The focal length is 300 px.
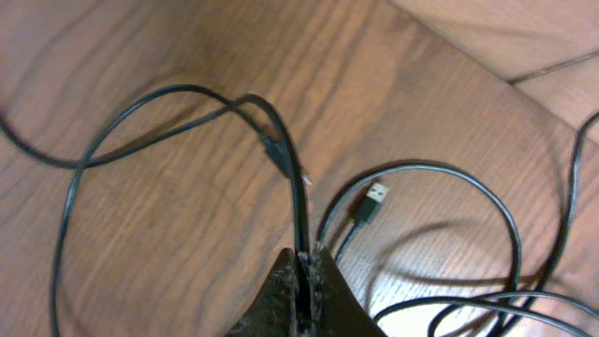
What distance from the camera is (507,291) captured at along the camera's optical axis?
0.737 feet

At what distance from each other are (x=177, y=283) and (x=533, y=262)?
0.268 m

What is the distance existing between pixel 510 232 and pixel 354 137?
138mm

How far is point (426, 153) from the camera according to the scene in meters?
0.225

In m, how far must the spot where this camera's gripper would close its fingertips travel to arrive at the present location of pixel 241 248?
0.141

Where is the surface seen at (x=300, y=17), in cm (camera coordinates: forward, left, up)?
(22.5, -0.3, 11.1)

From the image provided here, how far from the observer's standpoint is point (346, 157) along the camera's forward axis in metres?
0.226

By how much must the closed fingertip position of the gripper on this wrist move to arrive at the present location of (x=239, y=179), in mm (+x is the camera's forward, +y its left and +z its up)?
(131, 43, 26)

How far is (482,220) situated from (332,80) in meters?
0.154

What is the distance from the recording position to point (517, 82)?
0.728 feet

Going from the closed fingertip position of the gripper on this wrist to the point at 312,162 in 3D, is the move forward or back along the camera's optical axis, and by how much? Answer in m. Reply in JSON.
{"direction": "forward", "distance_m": 0.131}

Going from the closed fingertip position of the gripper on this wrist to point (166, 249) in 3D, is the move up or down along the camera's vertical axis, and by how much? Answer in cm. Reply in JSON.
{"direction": "down", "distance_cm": 2.7}

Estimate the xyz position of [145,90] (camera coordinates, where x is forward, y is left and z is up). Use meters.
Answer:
(0.226, 0.113, 0.057)

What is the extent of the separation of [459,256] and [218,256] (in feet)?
0.591

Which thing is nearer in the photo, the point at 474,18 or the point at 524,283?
the point at 474,18

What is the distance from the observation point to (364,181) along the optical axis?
225mm

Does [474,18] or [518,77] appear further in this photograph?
[518,77]

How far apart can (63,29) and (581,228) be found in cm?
41.6

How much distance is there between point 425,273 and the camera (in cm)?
22.6

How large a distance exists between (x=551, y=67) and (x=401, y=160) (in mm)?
109

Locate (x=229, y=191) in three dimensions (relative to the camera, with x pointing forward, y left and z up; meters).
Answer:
(0.226, 0.050, -0.018)

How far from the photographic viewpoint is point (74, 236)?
0.745ft

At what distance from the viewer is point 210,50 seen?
225 millimetres

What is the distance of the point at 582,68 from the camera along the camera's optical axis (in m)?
0.179

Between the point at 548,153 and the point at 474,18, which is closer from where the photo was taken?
the point at 474,18
